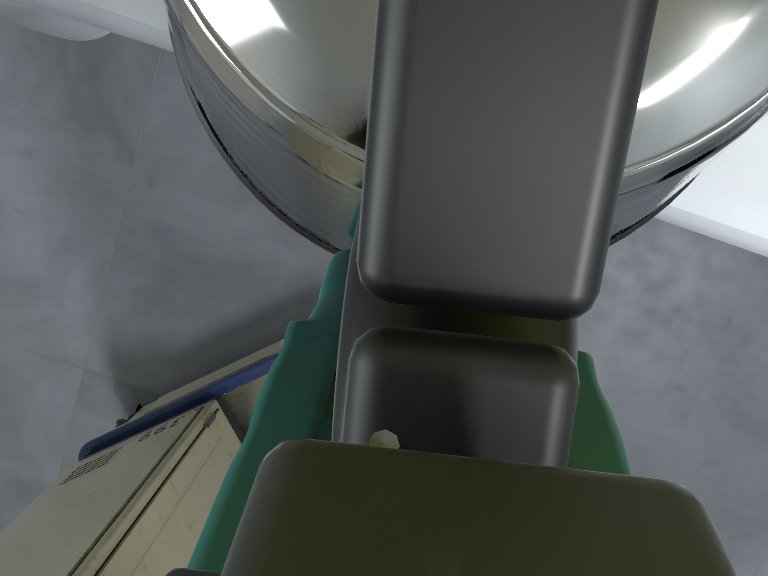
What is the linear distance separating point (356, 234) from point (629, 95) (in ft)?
0.133

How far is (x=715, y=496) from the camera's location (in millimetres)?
1189

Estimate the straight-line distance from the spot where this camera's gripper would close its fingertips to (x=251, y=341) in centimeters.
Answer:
103.7

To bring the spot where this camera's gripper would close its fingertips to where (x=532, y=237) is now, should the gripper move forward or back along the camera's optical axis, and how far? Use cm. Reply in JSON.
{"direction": "back", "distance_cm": 10.4}

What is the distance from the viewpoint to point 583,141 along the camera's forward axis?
2.40 inches

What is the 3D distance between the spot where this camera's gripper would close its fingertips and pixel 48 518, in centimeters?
79.8

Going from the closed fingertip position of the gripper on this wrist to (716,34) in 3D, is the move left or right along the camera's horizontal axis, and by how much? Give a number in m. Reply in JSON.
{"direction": "right", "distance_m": 0.023}

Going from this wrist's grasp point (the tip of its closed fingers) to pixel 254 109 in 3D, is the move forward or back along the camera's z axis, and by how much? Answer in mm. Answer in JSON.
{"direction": "back", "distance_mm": 77}

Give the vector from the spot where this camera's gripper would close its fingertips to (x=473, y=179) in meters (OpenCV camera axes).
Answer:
(-0.004, -0.010, -0.106)

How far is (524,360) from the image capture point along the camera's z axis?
7.0cm

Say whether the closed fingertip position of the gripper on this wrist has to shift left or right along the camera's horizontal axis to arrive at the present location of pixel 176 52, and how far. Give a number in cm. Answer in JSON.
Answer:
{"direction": "left", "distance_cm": 6.6}

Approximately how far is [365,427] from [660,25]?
5.2cm

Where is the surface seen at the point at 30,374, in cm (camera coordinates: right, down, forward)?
(-60.7, 14.9, 121.1)

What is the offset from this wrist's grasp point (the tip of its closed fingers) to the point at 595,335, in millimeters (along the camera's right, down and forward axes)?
(329, 76, 970)

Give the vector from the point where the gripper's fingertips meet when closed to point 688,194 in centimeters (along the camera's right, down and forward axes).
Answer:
(13.3, -4.5, 17.0)

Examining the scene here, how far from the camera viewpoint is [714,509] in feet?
3.919

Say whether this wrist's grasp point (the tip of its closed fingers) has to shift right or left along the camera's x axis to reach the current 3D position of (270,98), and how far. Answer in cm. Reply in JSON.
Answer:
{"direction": "left", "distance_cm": 2.6}

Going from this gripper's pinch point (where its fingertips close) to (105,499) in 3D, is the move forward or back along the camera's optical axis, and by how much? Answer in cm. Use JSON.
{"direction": "forward", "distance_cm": 60.3}

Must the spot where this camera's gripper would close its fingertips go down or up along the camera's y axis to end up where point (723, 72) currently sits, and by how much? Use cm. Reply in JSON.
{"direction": "up", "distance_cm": 2.4}

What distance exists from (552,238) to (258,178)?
103 millimetres
